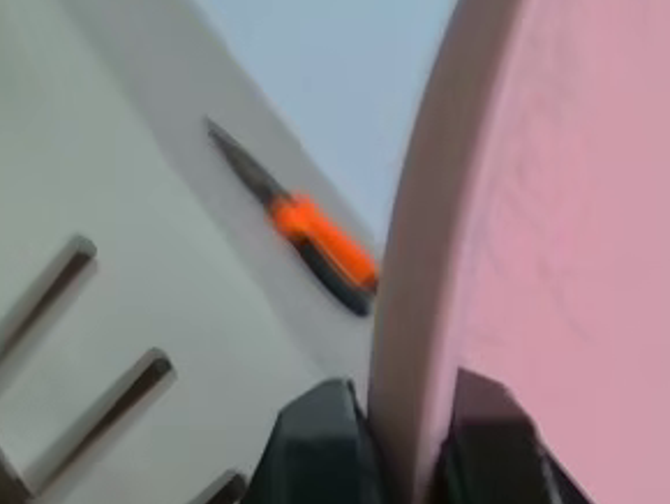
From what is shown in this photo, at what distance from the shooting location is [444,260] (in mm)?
77

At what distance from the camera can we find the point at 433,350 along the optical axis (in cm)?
7.6

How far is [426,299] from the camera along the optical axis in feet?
0.256

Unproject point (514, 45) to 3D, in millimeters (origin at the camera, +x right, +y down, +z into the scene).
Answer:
(15, -17, 80)

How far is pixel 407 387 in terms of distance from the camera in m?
0.077

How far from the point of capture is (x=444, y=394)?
0.076 metres

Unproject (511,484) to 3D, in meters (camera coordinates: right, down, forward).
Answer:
(0.014, 0.019, 0.072)

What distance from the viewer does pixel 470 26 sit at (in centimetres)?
8.5

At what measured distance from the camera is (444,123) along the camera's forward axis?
82mm

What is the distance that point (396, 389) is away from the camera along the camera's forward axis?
79mm

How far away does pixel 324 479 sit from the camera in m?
0.072
